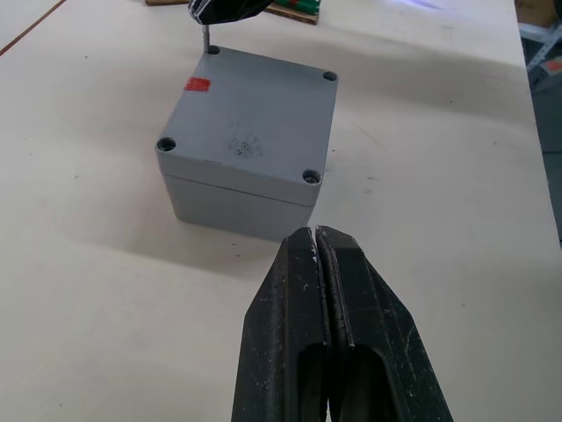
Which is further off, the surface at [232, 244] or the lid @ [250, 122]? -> the surface at [232, 244]
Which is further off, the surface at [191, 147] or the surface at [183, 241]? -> the surface at [183, 241]
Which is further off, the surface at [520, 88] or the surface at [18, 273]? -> the surface at [520, 88]
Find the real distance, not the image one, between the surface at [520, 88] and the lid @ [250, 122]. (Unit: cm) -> about 26.9 cm
